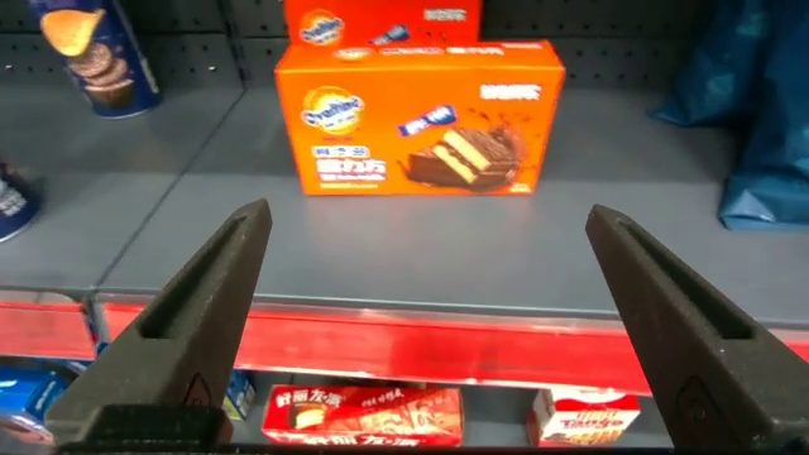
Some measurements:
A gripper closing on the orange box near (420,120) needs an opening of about 9.8 centimeters.
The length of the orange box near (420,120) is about 16.8 centimeters.
